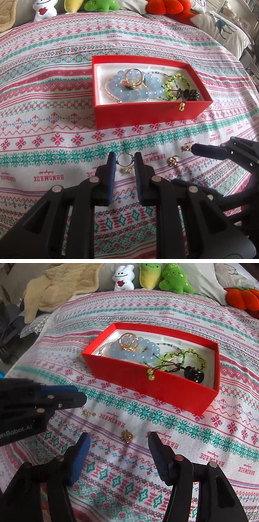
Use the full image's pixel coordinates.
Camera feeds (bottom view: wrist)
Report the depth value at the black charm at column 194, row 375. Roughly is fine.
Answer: Roughly 12 centimetres
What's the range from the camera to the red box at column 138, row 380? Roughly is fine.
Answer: Roughly 15 centimetres
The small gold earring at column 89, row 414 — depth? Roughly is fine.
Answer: Roughly 17 centimetres
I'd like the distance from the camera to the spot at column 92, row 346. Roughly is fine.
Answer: Roughly 18 centimetres
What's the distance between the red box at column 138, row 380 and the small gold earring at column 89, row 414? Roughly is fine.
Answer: Roughly 9 centimetres
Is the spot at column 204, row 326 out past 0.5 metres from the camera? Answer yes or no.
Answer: No
